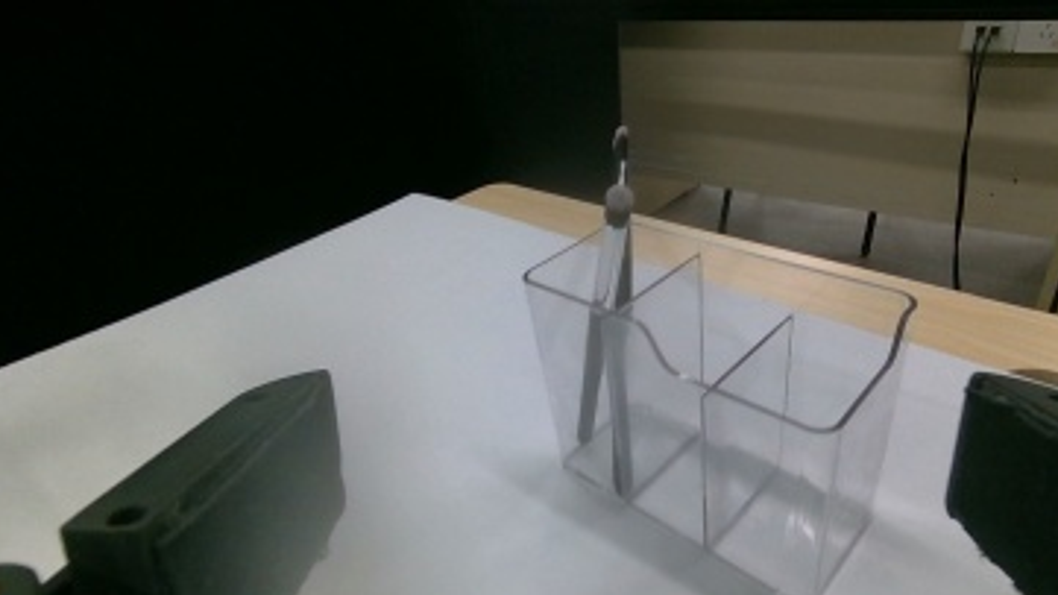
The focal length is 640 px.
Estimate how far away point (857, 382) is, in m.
0.224
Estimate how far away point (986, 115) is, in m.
1.180
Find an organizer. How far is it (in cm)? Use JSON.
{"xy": [722, 385], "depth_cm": 21.1}
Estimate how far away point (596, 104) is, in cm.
129.1
